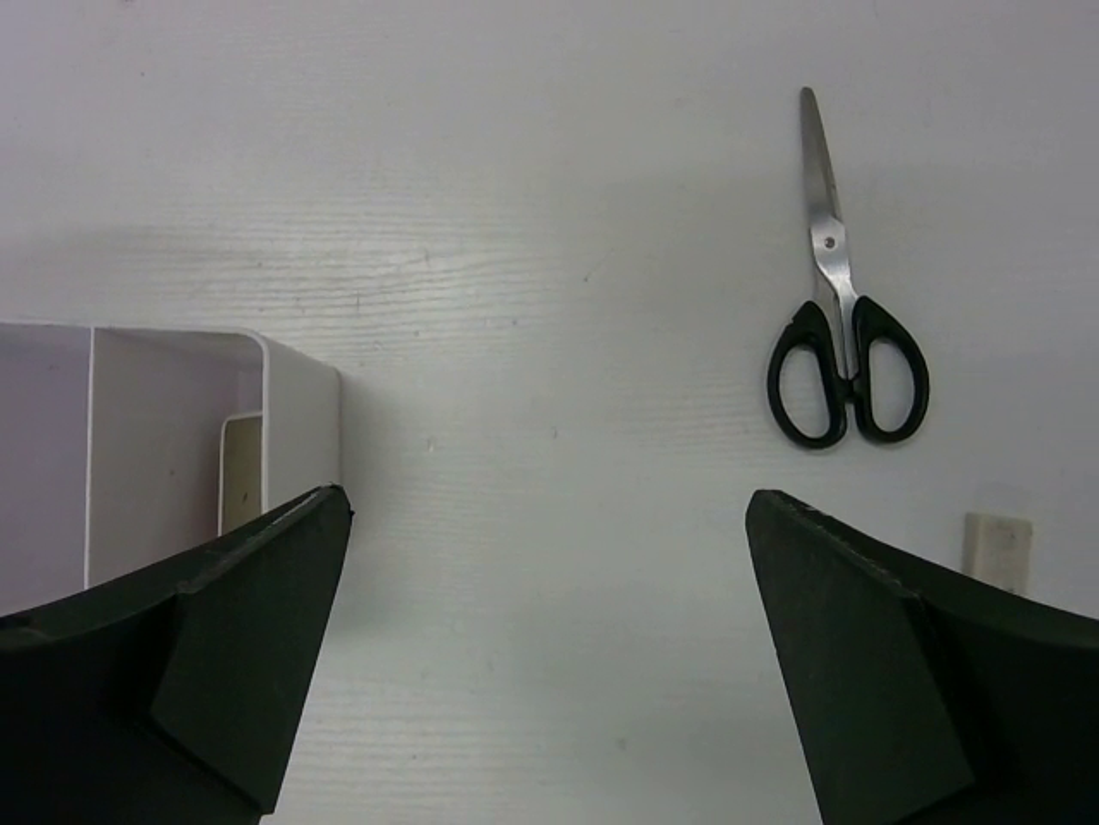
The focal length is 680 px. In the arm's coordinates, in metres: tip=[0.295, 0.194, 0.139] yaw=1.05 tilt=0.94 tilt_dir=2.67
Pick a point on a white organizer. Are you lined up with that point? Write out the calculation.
White organizer: pixel (112, 411)
Spot straight below the gripper: (571, 487)
Error right in the image ≈ -0.145 m
Error up in the image ≈ 0.026 m
Image right, in the arm's axes = (cos(yaw), sin(yaw)) = (cos(1.05), sin(1.05)) = (0.498, 0.867)
Image up, in the arm's axes = (-sin(yaw), cos(yaw)) = (-0.867, 0.498)
Move = error right * image right + error up * image up = -0.145 * (0.498, 0.867) + 0.026 * (-0.867, 0.498) = (-0.095, -0.113) m
Target = tip + move = (0.295, 0.194) + (-0.095, -0.113) = (0.200, 0.081) m
Distance to move = sqrt((-0.095)^2 + (-0.113)^2) = 0.148 m
Lined up (within 0.02 m)? 0.148 >= 0.02, so no
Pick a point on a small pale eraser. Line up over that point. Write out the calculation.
Small pale eraser: pixel (998, 540)
Spot straight below the gripper: (571, 487)
Error right in the image ≈ 0.169 m
Error up in the image ≈ -0.021 m
Image right, in the arm's axes = (cos(yaw), sin(yaw)) = (cos(1.05), sin(1.05)) = (0.498, 0.867)
Image up, in the arm's axes = (-sin(yaw), cos(yaw)) = (-0.867, 0.498)
Move = error right * image right + error up * image up = 0.169 * (0.498, 0.867) + (-0.021) * (-0.867, 0.498) = (0.102, 0.136) m
Target = tip + move = (0.295, 0.194) + (0.102, 0.136) = (0.397, 0.330) m
Distance to move = sqrt(0.102^2 + 0.136^2) = 0.170 m
Already lined up (within 0.02 m)? 0.170 >= 0.02, so no
